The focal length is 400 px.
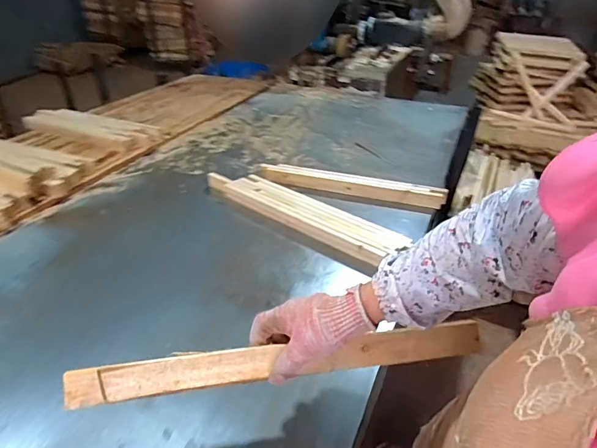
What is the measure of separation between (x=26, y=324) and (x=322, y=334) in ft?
1.919

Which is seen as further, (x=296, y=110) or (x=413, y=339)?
(x=296, y=110)

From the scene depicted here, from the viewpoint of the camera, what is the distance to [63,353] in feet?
2.254

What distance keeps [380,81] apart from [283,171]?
3.115ft

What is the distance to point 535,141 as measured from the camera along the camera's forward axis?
2250 millimetres

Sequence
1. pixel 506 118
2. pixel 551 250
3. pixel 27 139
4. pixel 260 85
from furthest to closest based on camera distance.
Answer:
pixel 506 118, pixel 260 85, pixel 27 139, pixel 551 250

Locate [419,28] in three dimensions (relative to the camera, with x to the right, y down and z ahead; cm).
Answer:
(66.7, -107.4, 222.2)

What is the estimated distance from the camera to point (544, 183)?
0.231 metres

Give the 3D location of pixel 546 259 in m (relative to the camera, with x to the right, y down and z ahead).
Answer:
(0.181, 0.026, 0.296)

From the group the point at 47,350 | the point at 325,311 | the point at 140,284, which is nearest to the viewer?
the point at 325,311

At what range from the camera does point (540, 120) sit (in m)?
2.375

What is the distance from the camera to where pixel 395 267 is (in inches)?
18.03

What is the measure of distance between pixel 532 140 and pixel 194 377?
237.1 cm

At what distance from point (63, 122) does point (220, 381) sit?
4.063 ft

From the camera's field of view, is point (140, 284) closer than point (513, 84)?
Yes

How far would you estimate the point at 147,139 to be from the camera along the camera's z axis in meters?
1.310

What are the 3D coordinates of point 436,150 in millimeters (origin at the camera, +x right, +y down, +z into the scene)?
(472, -252, 1385)

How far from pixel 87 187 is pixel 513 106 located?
241.5 centimetres

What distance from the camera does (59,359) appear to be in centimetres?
67.7

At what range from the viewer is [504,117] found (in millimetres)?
2440

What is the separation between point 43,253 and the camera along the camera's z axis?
90.8cm

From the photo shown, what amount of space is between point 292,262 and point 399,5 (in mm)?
2107

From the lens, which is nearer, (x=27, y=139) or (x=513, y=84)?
(x=27, y=139)
